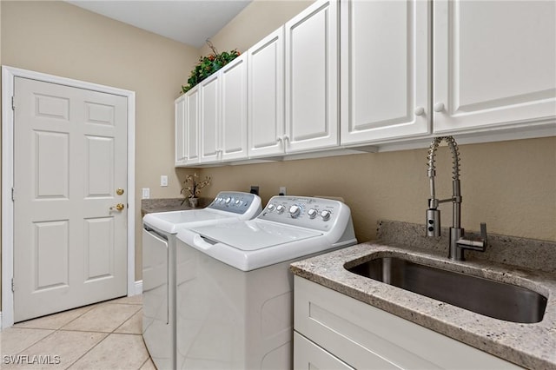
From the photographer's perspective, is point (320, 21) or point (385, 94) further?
point (320, 21)

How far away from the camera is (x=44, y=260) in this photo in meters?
2.27

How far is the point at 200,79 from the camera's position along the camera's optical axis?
2416 millimetres

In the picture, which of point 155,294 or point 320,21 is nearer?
point 320,21

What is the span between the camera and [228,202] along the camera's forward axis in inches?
81.5

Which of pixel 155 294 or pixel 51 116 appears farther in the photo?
pixel 51 116

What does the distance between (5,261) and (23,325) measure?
534mm

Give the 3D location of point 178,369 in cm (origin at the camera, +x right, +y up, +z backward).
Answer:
(-52, -96, -138)

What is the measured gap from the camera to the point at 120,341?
1934 mm

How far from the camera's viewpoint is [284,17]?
76.7 inches

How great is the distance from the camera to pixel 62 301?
2.35m

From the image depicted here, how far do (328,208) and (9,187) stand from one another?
2.51m

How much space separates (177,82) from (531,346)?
3.31 m

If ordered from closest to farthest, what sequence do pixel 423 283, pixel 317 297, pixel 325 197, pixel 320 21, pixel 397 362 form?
pixel 397 362 → pixel 317 297 → pixel 423 283 → pixel 320 21 → pixel 325 197

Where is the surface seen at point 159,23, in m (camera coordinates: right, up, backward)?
(-1.17, 1.59, -2.61)

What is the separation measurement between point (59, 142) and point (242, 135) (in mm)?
1732

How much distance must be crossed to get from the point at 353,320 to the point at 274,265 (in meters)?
0.33

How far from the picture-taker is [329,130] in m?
1.28

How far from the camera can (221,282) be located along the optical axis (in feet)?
3.39

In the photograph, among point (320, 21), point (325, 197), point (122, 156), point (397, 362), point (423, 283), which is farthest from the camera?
point (122, 156)

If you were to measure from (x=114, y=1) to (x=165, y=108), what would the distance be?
0.99m

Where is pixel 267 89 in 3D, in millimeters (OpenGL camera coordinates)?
(-66, 587, -1625)

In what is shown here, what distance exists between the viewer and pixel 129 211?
268 centimetres
